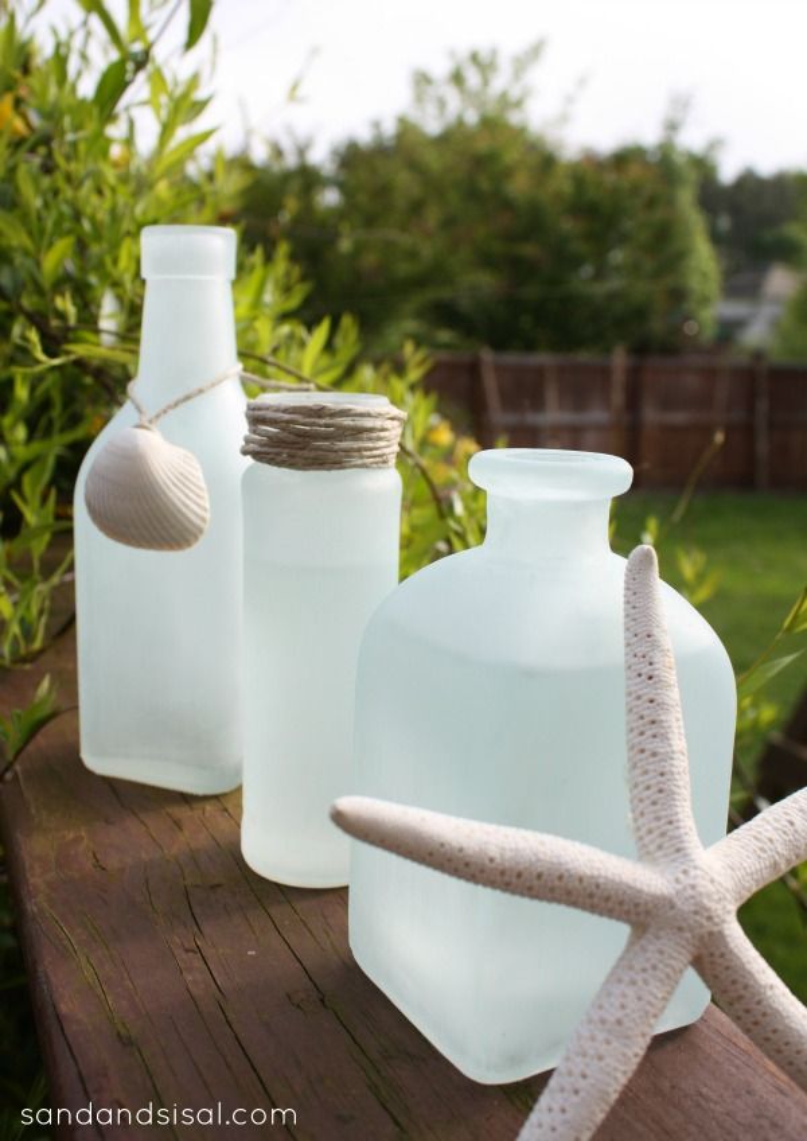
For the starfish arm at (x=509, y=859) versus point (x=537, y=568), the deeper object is point (x=537, y=568).
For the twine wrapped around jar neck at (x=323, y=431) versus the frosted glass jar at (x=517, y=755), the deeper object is the twine wrapped around jar neck.
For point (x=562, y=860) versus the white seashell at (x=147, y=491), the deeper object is the white seashell at (x=147, y=491).
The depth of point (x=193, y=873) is 49 cm.
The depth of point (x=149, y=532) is 48 cm.
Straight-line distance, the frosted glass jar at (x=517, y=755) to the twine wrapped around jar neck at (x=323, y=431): 11 cm.
